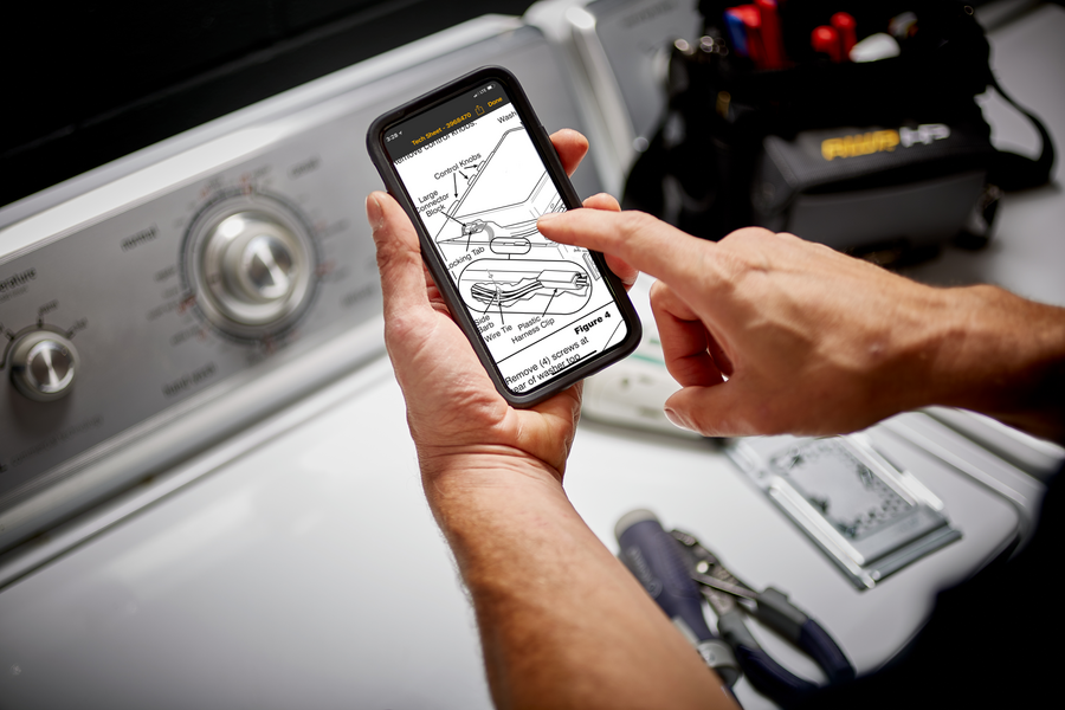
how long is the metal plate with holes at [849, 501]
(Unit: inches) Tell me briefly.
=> Measured end to end, the metal plate with holes at [849, 501] is approximately 4.7 in.
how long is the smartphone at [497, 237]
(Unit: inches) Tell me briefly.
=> Measured end to end, the smartphone at [497, 237] is approximately 6.2 in.
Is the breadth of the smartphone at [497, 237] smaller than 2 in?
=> no
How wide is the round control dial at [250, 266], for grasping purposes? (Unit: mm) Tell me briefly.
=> Width-wise, the round control dial at [250, 266] comes in at 75 mm.
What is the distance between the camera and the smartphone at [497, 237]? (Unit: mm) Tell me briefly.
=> The depth of the smartphone at [497, 237] is 425 mm.
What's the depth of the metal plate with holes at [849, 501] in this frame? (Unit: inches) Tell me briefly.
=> The metal plate with holes at [849, 501] has a depth from the camera of 18.1 in.
